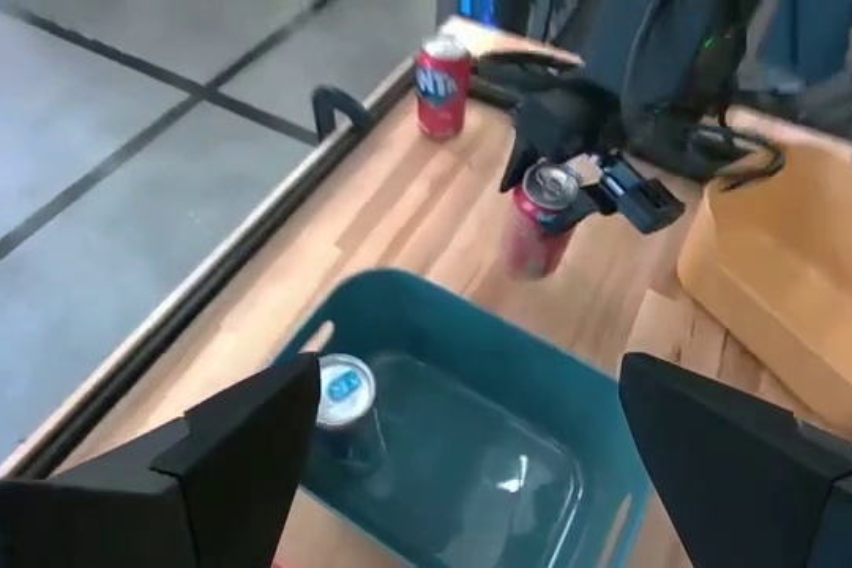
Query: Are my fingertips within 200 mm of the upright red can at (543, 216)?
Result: No.
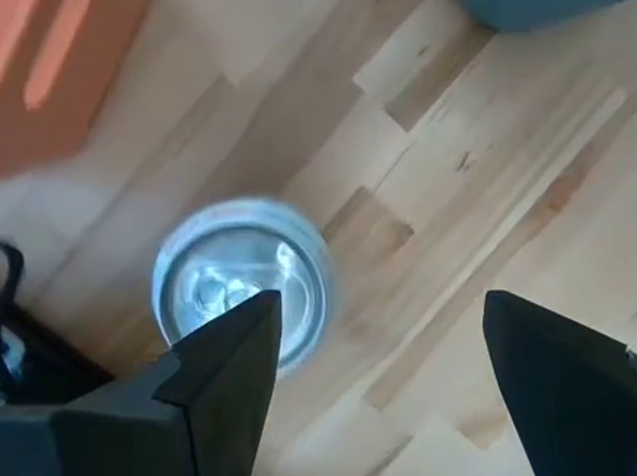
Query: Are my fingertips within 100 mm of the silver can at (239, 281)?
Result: Yes.
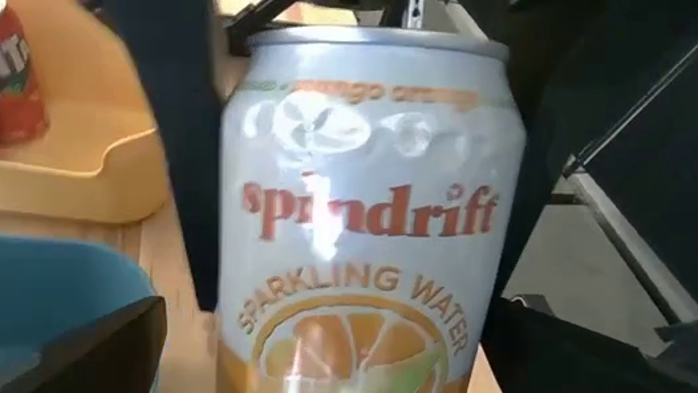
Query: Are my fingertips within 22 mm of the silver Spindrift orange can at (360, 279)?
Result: No.
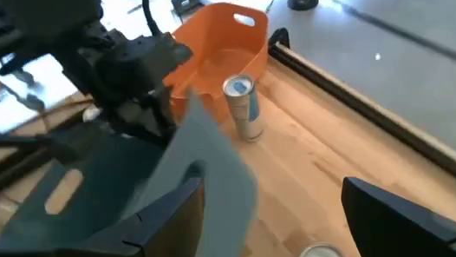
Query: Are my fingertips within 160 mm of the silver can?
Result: No.
